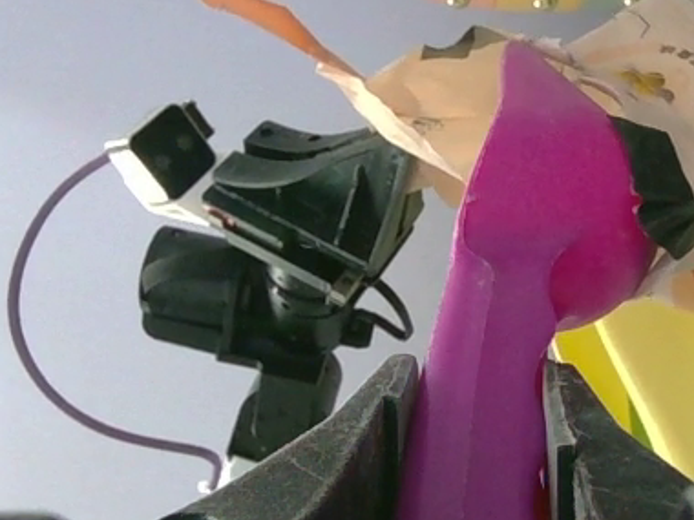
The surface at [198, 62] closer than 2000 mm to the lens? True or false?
True

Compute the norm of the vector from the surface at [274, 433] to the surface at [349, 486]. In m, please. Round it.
0.44 m

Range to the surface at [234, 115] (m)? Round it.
1.02 m

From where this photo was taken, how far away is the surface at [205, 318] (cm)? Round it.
52 cm

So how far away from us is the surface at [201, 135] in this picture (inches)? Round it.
19 in

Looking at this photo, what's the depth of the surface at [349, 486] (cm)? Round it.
9 cm

